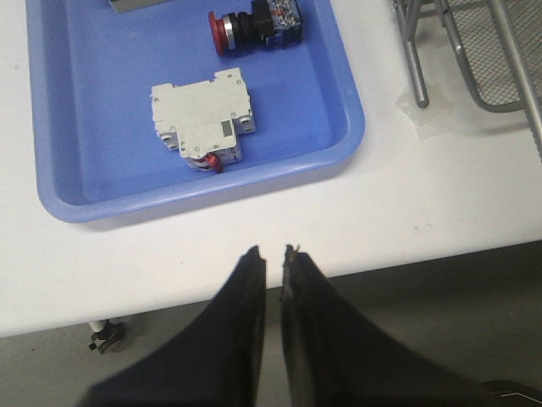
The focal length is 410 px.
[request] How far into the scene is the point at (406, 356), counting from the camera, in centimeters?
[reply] Estimated at 6.6 cm.
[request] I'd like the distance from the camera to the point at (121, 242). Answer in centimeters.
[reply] 34.1 cm or so.
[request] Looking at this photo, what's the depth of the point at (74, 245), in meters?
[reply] Estimated at 0.345 m.
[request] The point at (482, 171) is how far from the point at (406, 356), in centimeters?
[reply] It comes to 31.0 cm.
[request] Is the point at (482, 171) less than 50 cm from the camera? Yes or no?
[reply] yes
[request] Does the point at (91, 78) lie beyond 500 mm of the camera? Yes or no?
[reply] no
